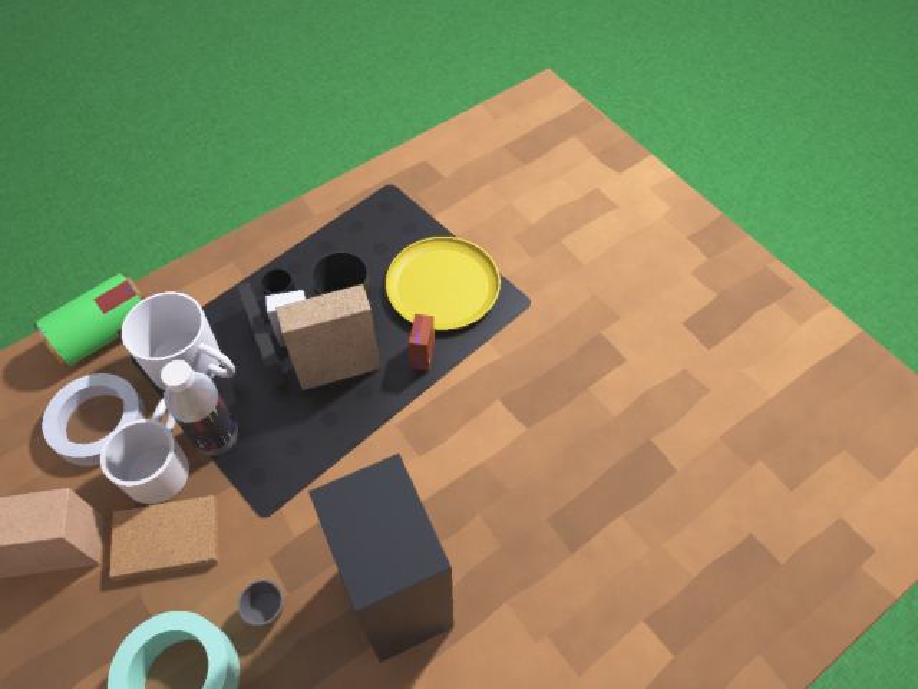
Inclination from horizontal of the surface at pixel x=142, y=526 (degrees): 0
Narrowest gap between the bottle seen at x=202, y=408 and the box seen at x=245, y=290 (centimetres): 6
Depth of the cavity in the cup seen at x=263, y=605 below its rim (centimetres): 3
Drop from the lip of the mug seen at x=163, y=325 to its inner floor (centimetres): 8
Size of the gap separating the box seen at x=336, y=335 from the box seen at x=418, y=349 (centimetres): 4
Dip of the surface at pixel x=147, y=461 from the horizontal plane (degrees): 1
